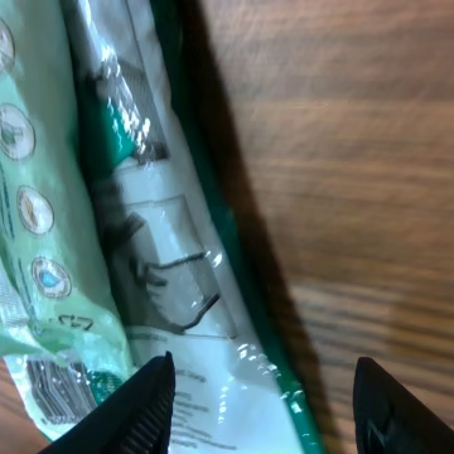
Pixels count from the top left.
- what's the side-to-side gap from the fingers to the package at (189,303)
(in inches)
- 0.7 inches left, more or less.
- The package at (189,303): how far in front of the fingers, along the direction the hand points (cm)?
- The package at (189,303) is 1.4 centimetres ahead.
